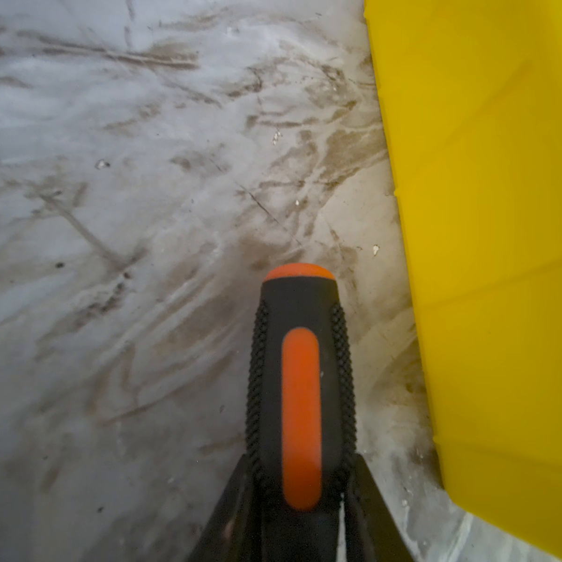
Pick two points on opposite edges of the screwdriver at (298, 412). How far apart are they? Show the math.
Real size ~ 2.8 cm
Edges: (247, 412), (354, 412)
Size in the image = 354 - 247 = 107 px
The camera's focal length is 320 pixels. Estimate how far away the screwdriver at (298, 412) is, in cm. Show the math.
Distance from the camera = focal length * real size / size in the image = 320 * 2.8 / 107 = 8.4 cm
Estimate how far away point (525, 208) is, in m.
0.076
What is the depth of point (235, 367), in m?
0.105
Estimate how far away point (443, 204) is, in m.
0.106
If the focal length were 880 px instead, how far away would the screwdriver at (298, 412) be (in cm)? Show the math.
Distance from the camera = focal length * real size / size in the image = 880 * 2.8 / 107 = 23.0 cm
